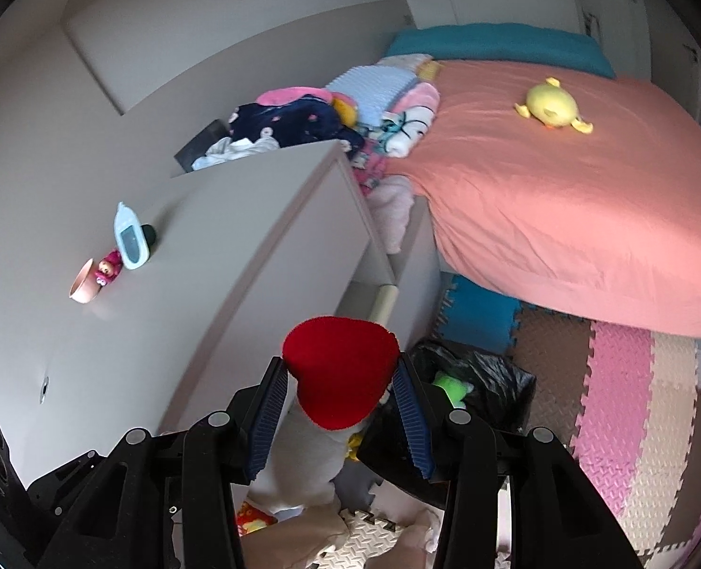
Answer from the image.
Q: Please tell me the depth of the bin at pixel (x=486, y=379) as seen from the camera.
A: The bin at pixel (x=486, y=379) sits 60.2 centimetres from the camera.
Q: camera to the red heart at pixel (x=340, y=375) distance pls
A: The camera depth at the red heart at pixel (x=340, y=375) is 10.5 centimetres.
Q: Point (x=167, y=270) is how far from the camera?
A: In this image, the depth of point (x=167, y=270) is roughly 30.3 centimetres.
